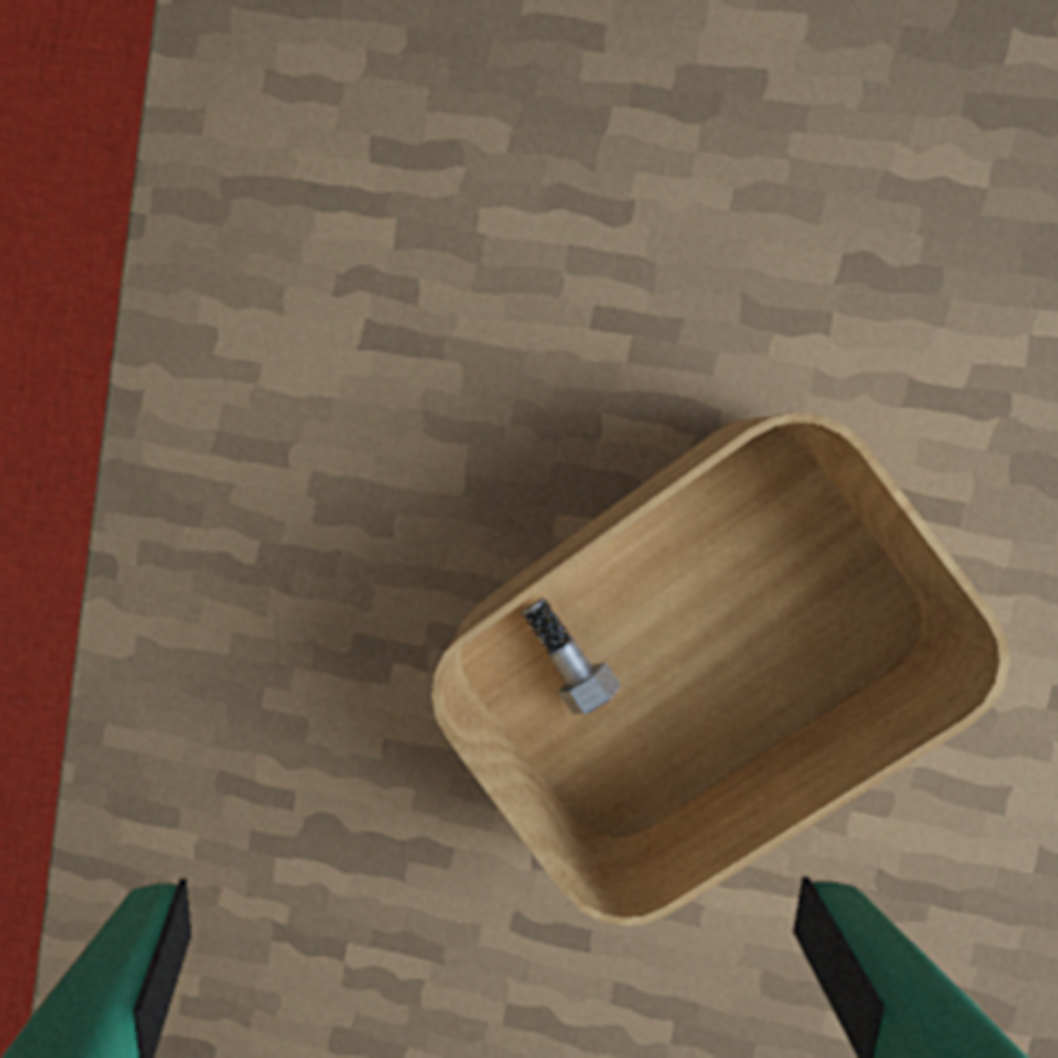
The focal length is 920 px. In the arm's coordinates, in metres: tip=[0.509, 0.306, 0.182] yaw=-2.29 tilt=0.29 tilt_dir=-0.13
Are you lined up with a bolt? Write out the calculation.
Bolt: pixel (571, 662)
Where the gripper would land: (540, 622)
Gap right in the image ≈ 0.010 m
Gap up in the image ≈ -0.013 m
Image right, in the arm's axes = (cos(yaw), sin(yaw)) = (cos(-2.29), sin(-2.29)) = (-0.659, -0.752)
Image up, in the arm's axes = (-sin(yaw), cos(yaw)) = (0.752, -0.659)
Move = gap right × image right + gap up × image up = 0.010 × (-0.659, -0.752) + (-0.013) × (0.752, -0.659) = (-0.016, 0.001) m
Target = tip + move = (0.509, 0.306) + (-0.016, 0.001) = (0.493, 0.307) m
Length of the move = √((-0.016)² + 0.001²) = 0.016 m
Lined up (within 0.02 m)? 0.016 < 0.02, so yes
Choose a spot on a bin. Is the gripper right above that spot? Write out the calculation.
Bin: pixel (719, 666)
Where the gripper would land: (540, 622)
Gap right in the image ≈ 0.056 m
Gap up in the image ≈ -0.014 m
Image right, in the arm's axes = (cos(yaw), sin(yaw)) = (cos(-2.29), sin(-2.29)) = (-0.659, -0.752)
Image up, in the arm's axes = (-sin(yaw), cos(yaw)) = (0.752, -0.659)
Move = gap right × image right + gap up × image up = 0.056 × (-0.659, -0.752) + (-0.014) × (0.752, -0.659) = (-0.047, -0.033) m
Target = tip + move = (0.509, 0.306) + (-0.047, -0.033) = (0.462, 0.273) m
Length of the move = √((-0.047)² + (-0.033)²) = 0.057 m
Lined up (within 0.02 m)? 0.057 ≥ 0.02, so no
